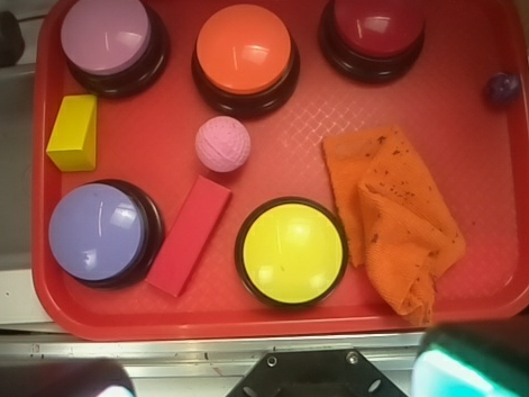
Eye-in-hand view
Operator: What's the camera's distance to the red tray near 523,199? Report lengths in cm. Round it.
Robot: As far as I can tell, the red tray near 523,199 is 29 centimetres from the camera.
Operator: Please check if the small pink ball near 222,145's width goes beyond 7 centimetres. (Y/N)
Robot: N
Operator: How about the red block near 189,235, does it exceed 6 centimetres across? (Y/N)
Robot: N
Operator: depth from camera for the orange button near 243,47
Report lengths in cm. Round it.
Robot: As far as I can tell, the orange button near 243,47 is 26 centimetres from the camera.
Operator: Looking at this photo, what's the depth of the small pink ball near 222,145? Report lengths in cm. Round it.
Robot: The small pink ball near 222,145 is at a depth of 26 centimetres.
